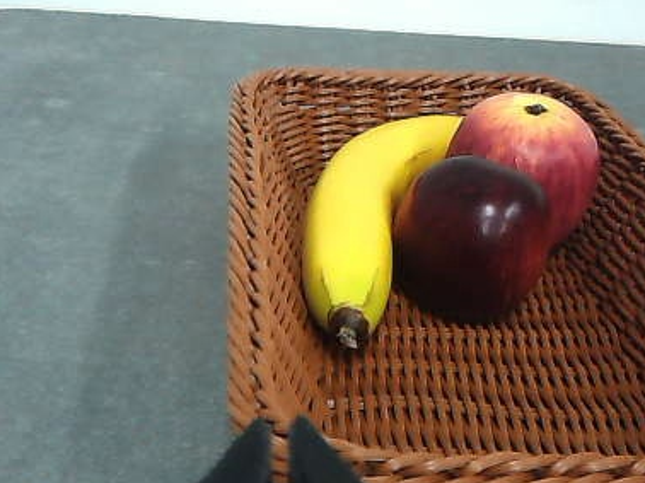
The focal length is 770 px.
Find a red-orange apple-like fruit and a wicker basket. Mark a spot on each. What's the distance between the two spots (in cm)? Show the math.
Red-orange apple-like fruit: at (470, 221), depth ≈ 29.9 cm
Wicker basket: at (633, 412), depth ≈ 28.8 cm
Offset across the image ≈ 9.2 cm
Depth offset = 29.9 - 28.8 = 1.1 cm
Total distance = sqrt(offset across the image^2 + depth offset^2) = sqrt(9.2^2 + 1.1^2) = 9.3 cm
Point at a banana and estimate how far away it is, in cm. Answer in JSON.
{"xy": [367, 176], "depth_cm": 34.5}
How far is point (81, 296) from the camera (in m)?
0.35
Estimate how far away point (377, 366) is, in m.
0.30
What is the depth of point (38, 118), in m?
0.51
